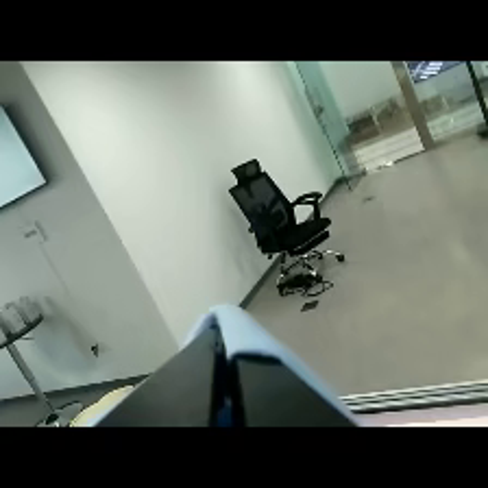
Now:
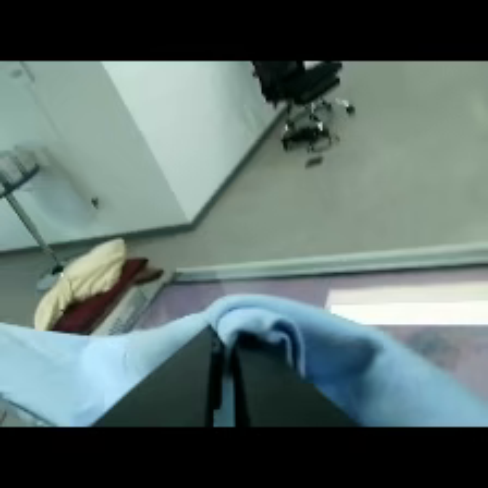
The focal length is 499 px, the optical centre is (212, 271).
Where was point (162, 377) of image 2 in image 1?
on the gripper
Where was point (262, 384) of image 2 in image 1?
on the gripper
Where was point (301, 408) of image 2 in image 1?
on the gripper
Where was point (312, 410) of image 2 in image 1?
on the gripper
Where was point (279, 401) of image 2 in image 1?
on the gripper
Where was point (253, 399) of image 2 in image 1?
on the gripper
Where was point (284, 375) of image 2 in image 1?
on the gripper
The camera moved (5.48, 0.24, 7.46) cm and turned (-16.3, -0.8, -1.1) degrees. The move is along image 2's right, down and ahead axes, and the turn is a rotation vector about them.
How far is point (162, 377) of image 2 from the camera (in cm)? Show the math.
In image 1: it moves with the camera, so can't triangulate
Depth by eye ~ 15.1 cm
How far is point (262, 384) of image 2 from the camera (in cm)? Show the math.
In image 1: it moves with the camera, so can't triangulate
Depth by eye ~ 15.0 cm
